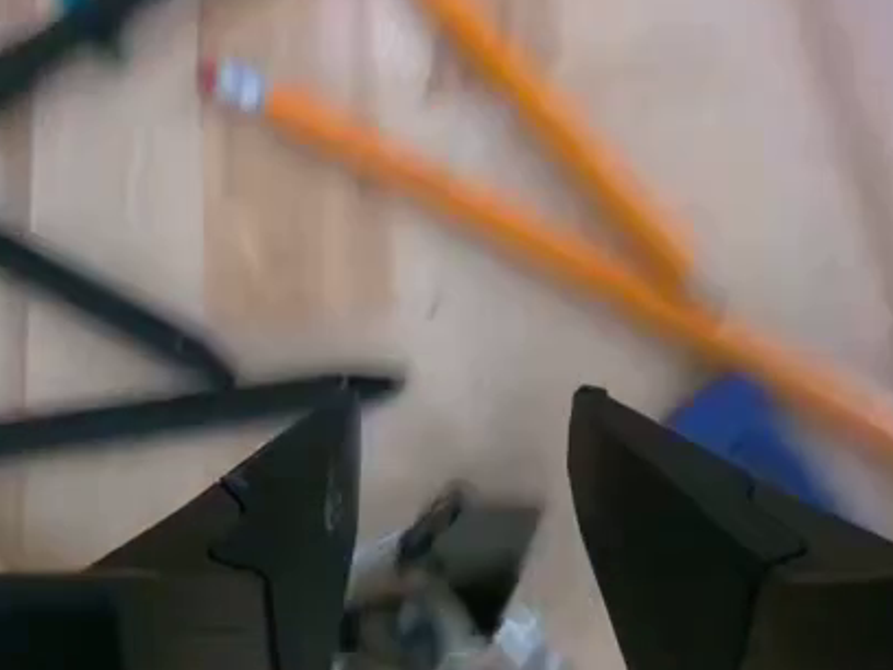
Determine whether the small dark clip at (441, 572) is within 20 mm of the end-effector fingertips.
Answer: No
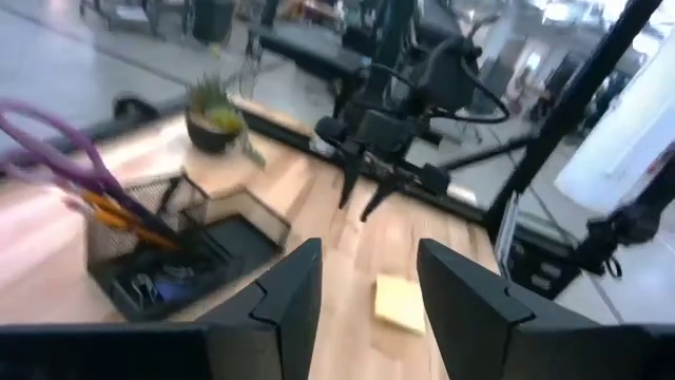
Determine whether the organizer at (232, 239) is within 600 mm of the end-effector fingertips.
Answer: Yes
